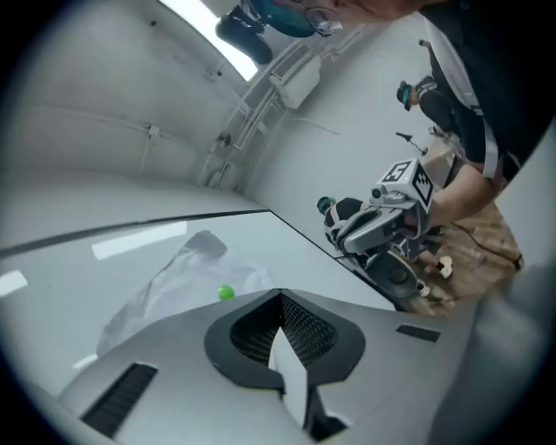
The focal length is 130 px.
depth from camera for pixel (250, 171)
243.9 cm.

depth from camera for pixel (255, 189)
249.9 cm.

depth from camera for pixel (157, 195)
97.4 cm.

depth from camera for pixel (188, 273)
20.4 cm.

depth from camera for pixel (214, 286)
21.3 cm.

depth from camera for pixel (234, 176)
226.5 cm.

